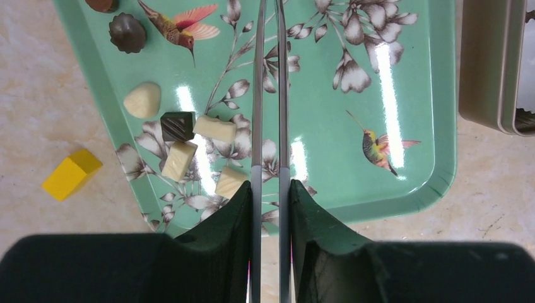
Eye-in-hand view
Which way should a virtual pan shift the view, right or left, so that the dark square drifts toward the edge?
right

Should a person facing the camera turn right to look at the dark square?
yes

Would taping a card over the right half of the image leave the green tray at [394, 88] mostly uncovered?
no

